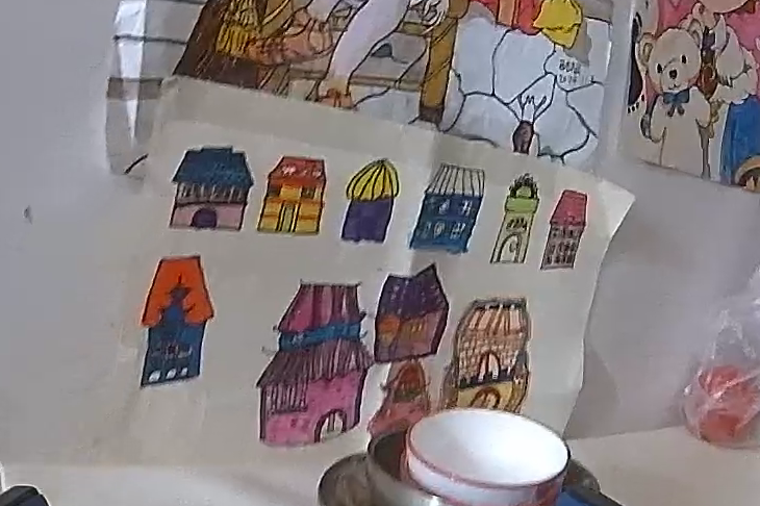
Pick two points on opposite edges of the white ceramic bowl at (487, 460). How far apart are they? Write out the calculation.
Physical size ≈ 8.3 cm
Edges: (406, 443), (564, 475)
Size in pixels = √((564 - 406)² + (475 - 443)²) = 161 px
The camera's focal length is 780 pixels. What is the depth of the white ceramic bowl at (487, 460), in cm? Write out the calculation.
Depth = focal length × physical size / size in pixels = 780 × 8.3 / 161 = 40.2 cm
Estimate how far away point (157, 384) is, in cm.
46.3
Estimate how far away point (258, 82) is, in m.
0.442
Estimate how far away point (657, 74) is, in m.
0.574
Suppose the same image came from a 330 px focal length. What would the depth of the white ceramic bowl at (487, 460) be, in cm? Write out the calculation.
Depth = focal length × physical size / size in pixels = 330 × 8.3 / 161 = 17.0 cm
